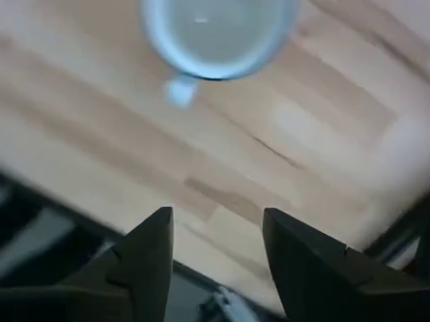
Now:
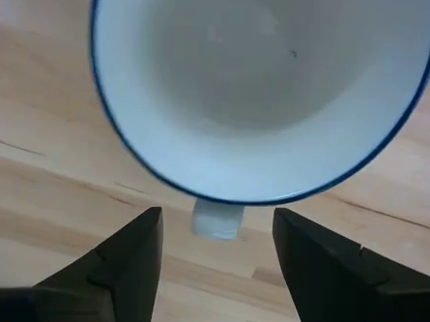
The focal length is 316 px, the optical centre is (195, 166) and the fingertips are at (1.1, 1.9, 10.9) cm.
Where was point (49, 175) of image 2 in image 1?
[64, 71]
